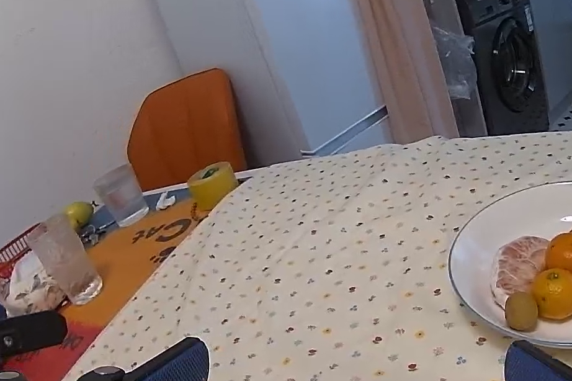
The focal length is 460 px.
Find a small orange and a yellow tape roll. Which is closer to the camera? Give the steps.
Small orange: at (556, 291), depth: about 31.0 cm
Yellow tape roll: at (211, 184), depth: about 71.6 cm
Compare the depths: 31.0 < 71.6
Answer: small orange
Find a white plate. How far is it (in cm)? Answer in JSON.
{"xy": [549, 210], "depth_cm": 41.1}
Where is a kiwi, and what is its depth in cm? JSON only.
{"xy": [522, 308], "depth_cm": 31.2}
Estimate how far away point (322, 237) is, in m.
0.538
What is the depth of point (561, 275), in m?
0.316
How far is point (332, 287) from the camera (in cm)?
45.5
